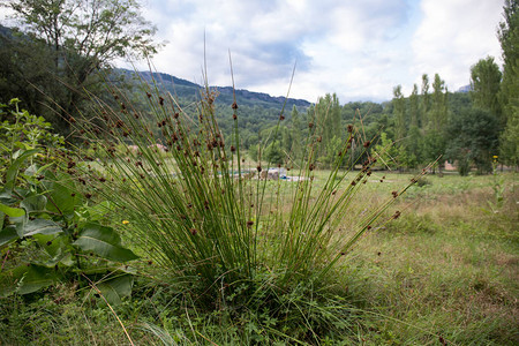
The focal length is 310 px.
depth of the clump of reed
Answer in a sentence.
Answer:
The photo places the clump of reed at a depth of 108.1 centimetres.
what is distance of the broad green leaf @ (103, 242) to the camera
Answer in a sentence.
Answer:
The broad green leaf @ (103, 242) lies at roughly 101.9 centimetres from the camera.
Distance, the clump of reed @ (224, 198) to the spot at pixel (166, 250)? Answer in a sentence.
Answer:
The real-world distance between the clump of reed @ (224, 198) and the spot at pixel (166, 250) is approximately 27.7 centimetres.
depth from camera for the spot at pixel (190, 261)
Answer in a sentence.
Answer:
The distance from the camera to the spot at pixel (190, 261) is 107.3 centimetres.
The spot at pixel (125, 275) from the broad green leaf @ (103, 242), distance? Answer in a sentence.
Answer:
Between the spot at pixel (125, 275) and the broad green leaf @ (103, 242), the distance is 15.5 centimetres.
What's the straight distance from the spot at pixel (190, 261) over to the spot at pixel (305, 216)? Answer in a sentence.
Answer:
The straight-line distance between the spot at pixel (190, 261) and the spot at pixel (305, 216) is 43.9 centimetres.
